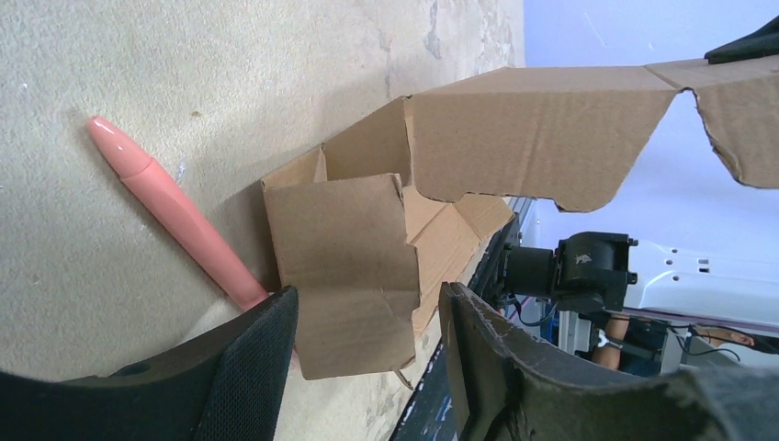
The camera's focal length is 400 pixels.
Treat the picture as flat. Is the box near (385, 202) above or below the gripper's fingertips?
above
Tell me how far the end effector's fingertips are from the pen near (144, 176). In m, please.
0.083 metres
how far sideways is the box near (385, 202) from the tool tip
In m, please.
right: 0.004 metres
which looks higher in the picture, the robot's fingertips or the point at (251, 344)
the robot's fingertips
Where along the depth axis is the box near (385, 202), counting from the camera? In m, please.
0.141 metres
